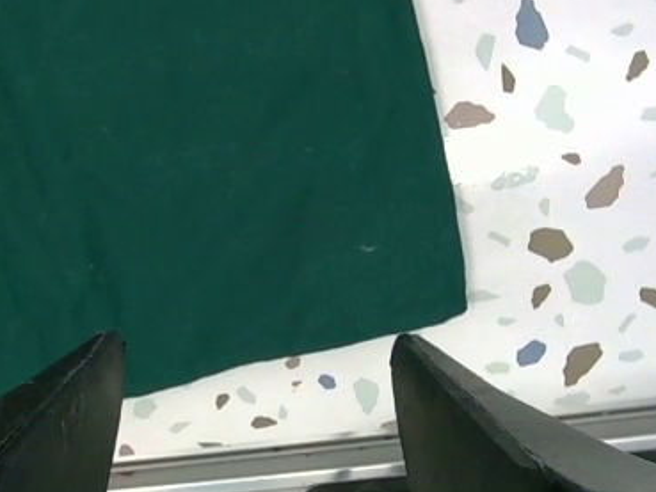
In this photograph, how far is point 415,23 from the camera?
301mm

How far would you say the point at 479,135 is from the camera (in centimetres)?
31.9

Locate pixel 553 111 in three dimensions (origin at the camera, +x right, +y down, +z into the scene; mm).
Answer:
(98, -59, 316)

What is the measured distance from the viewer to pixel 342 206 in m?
0.326

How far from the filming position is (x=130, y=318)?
0.341 metres

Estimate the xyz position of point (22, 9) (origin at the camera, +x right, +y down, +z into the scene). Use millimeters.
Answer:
(-132, -102, 293)

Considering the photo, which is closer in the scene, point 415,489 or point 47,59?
point 415,489

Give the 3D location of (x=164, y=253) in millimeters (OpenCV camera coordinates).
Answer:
(-79, 3, 331)

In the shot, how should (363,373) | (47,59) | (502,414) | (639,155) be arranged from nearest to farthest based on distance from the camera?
(502,414)
(47,59)
(639,155)
(363,373)

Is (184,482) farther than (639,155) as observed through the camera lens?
Yes

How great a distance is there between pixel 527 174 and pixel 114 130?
0.188 m

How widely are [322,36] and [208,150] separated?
70mm

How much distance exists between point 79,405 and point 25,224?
0.790ft

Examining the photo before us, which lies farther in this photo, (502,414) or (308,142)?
(308,142)

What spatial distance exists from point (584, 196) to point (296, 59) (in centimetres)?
14.5

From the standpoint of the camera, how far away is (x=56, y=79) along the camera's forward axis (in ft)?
0.993

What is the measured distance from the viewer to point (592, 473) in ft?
0.258

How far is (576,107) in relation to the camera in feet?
1.037

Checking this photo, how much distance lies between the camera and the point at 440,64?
0.308m

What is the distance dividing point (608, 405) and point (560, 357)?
0.129 ft

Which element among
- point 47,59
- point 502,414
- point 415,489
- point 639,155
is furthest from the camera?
point 639,155

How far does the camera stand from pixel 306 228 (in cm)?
32.9

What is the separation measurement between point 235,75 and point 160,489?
22.9cm
